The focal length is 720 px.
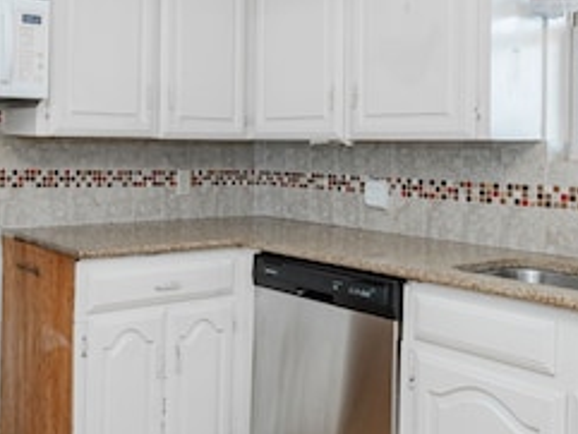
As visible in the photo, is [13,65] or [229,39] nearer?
[13,65]

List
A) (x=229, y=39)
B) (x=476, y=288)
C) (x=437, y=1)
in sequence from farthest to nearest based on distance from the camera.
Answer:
(x=229, y=39) → (x=437, y=1) → (x=476, y=288)

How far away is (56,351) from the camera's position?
7.60 ft

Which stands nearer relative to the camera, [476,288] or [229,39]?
[476,288]

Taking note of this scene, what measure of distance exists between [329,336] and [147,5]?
1.39m

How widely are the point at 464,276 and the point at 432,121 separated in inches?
25.0

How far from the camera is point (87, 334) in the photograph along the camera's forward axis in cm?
225

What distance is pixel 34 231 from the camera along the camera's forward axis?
8.59 feet

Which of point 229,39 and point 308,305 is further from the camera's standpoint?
point 229,39

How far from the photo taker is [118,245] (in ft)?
7.59

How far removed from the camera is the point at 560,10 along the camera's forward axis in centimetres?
233

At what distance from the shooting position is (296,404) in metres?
2.50

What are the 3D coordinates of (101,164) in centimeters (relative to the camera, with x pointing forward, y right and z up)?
(295, -79, 22)

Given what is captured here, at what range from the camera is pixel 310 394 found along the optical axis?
2.45 metres

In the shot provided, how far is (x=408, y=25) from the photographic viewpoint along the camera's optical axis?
248 centimetres

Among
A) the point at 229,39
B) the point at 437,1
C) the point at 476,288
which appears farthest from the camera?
the point at 229,39

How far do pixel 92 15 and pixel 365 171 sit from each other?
127 centimetres

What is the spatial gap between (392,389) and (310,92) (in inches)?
45.9

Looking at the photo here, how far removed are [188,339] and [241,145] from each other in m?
1.22

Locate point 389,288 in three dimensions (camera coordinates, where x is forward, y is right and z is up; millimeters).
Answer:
(2180, 272, -197)

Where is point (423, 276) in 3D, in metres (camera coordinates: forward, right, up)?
(2.08, 0.35, -0.15)

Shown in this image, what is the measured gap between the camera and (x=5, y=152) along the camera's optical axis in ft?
8.66

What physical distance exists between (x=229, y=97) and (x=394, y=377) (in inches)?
53.6
